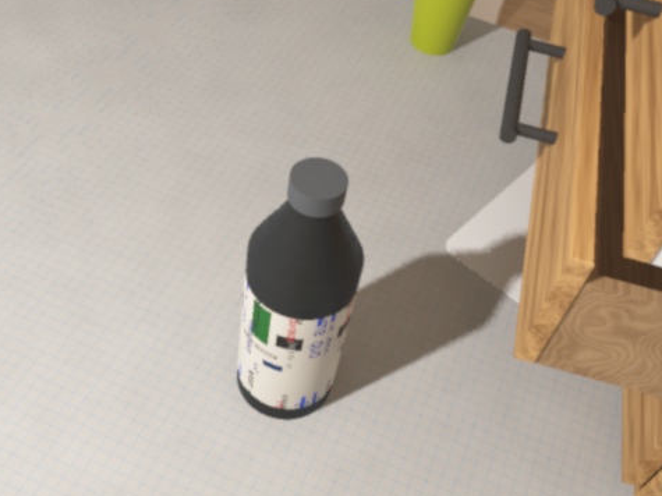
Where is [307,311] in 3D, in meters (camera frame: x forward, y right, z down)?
(0.432, -0.013, 0.035)

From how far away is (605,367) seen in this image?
44.1 cm

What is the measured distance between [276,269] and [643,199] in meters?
0.182

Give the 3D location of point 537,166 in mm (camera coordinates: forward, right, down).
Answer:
(554, 141, -55)

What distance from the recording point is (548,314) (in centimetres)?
41.8

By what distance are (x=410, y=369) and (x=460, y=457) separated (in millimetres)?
72

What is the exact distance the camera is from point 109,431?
500mm

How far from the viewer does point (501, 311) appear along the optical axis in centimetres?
61.0

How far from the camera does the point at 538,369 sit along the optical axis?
22.79 inches

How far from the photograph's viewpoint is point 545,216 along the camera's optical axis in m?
0.475

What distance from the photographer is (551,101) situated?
0.575m

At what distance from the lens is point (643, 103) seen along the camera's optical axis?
1.381ft

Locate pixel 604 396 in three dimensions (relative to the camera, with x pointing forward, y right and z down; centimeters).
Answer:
(57.1, 19.5, 10.7)

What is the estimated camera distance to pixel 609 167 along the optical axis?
570mm
